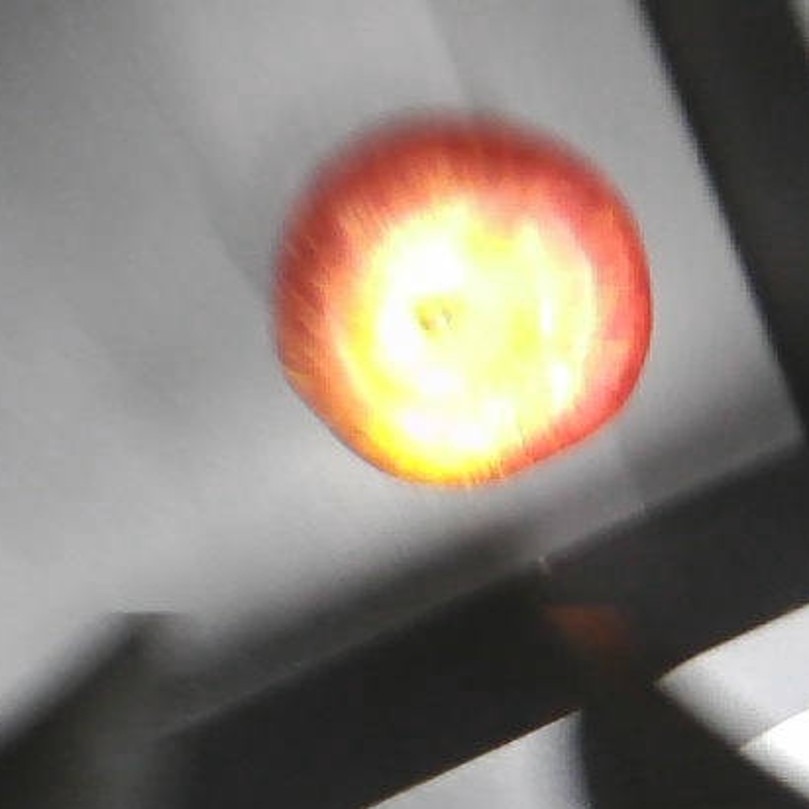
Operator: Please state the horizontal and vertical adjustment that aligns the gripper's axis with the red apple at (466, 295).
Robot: Right by 1.9 cm and up by 3.6 cm.
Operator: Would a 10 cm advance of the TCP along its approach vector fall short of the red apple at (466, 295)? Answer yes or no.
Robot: No.
